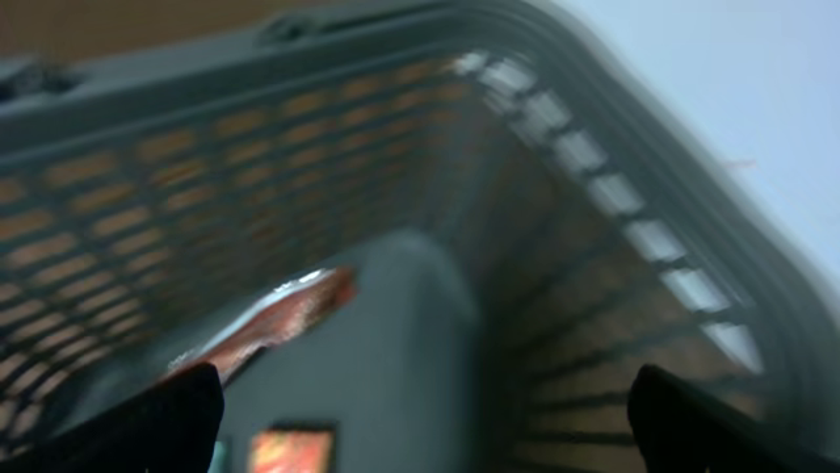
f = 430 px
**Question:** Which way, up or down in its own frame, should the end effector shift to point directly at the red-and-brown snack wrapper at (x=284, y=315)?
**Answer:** down

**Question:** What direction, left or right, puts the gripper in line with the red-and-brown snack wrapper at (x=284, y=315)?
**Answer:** left

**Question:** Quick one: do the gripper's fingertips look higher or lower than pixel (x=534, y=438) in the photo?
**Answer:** higher

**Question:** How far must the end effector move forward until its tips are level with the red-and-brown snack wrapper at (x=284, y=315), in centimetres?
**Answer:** 23.5 cm

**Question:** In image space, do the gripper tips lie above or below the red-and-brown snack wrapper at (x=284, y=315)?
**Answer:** below

